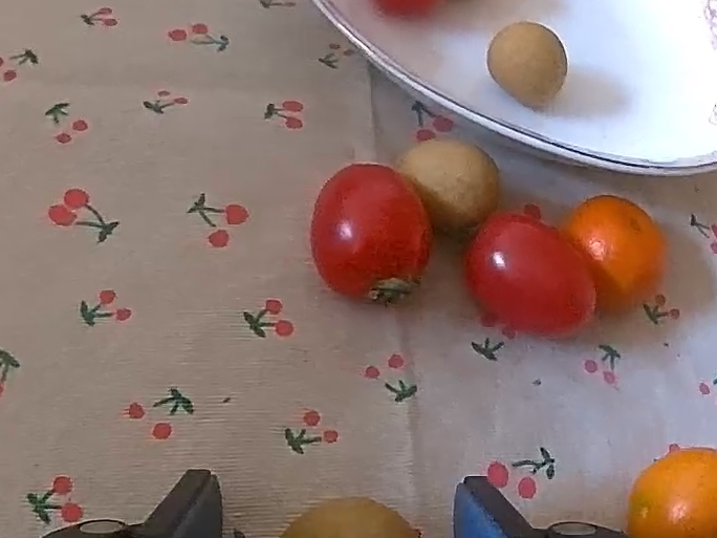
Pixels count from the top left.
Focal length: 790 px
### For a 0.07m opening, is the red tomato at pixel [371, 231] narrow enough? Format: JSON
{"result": true}

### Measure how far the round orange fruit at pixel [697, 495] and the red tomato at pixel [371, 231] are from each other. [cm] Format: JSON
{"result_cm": 9.9}

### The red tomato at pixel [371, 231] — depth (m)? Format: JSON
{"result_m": 0.185}

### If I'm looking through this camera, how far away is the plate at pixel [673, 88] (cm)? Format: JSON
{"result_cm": 26.0}

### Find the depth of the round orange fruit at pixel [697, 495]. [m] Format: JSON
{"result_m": 0.169}

